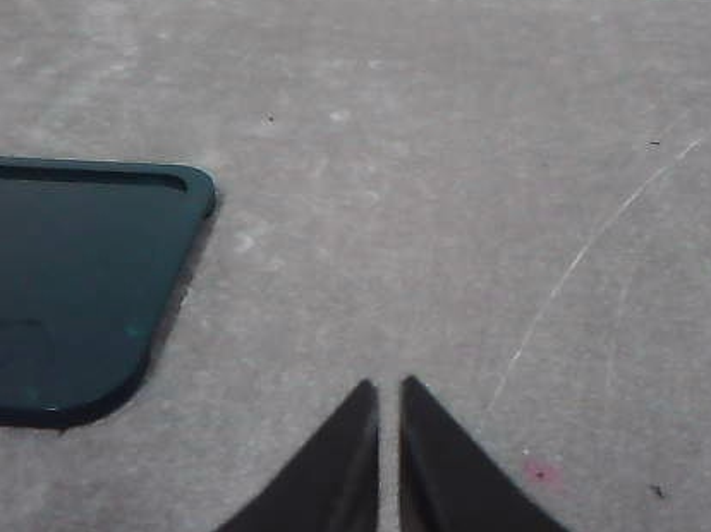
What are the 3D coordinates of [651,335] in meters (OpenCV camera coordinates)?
(0.118, 0.028, 0.308)

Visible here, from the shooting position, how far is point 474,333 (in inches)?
12.06

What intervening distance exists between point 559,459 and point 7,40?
463 mm

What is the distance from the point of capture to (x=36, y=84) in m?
0.475

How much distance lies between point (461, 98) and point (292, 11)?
0.192 m

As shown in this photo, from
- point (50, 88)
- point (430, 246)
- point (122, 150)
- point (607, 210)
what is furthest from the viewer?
point (50, 88)

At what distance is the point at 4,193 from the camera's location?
1.223 ft

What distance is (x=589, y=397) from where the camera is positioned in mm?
281

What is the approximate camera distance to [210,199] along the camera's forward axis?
0.369m

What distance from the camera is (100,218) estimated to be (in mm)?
357

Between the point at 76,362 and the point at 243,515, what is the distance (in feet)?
0.715

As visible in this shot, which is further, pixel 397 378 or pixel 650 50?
pixel 650 50

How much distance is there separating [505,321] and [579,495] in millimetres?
82

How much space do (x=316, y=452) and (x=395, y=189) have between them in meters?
0.300

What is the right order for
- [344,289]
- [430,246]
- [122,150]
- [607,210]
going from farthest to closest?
[122,150] → [607,210] → [430,246] → [344,289]

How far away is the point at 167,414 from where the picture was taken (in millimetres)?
271

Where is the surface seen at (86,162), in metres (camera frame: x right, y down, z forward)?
(-0.135, -0.053, 0.394)

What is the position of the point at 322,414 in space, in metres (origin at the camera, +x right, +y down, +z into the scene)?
(-0.011, 0.051, 0.272)

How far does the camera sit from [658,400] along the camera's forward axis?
0.280 meters

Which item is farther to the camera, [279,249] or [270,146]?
[270,146]

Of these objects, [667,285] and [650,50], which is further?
[650,50]

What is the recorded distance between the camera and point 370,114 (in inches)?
18.05

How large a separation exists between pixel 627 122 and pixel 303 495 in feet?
1.390
